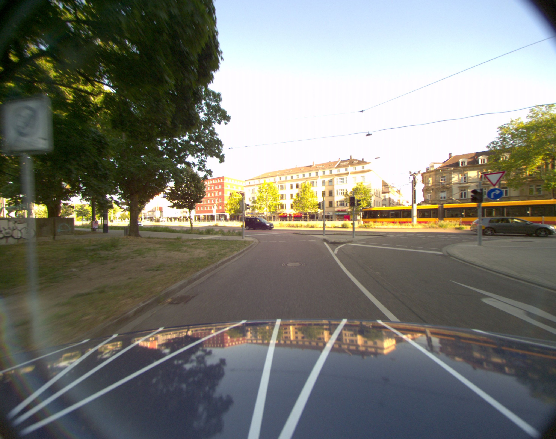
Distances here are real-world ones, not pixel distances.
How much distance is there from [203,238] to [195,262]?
944 cm

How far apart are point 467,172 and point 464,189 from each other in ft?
15.8

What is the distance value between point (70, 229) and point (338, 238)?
18.6 meters

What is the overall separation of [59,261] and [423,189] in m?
65.0

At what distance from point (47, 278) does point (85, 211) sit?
53.9 meters

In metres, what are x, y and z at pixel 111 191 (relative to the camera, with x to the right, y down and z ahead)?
(-6.24, -1.13, 7.24)

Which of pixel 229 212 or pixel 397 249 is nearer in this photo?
pixel 397 249

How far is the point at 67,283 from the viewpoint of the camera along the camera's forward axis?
494 cm

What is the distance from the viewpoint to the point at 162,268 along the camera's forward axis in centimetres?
644

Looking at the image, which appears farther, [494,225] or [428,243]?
[494,225]

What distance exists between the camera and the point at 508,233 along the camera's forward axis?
14.5 meters

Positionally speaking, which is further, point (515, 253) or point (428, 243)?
point (428, 243)

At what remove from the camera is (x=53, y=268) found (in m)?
6.10

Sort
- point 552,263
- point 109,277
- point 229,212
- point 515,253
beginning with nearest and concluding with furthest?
point 109,277 < point 552,263 < point 515,253 < point 229,212

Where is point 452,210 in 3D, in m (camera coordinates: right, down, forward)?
(26.65, -1.72, 29.95)

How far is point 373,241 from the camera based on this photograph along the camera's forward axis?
1345 centimetres

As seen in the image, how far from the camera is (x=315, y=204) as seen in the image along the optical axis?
2270 inches

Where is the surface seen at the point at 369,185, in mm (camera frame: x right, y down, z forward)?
(25328, -10138, 54730)

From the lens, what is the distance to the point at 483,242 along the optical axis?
40.7 ft

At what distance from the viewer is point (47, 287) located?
467 cm

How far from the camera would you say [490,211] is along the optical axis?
2732 centimetres

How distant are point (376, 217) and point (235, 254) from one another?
121ft

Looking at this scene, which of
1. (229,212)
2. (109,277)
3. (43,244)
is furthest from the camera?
(229,212)
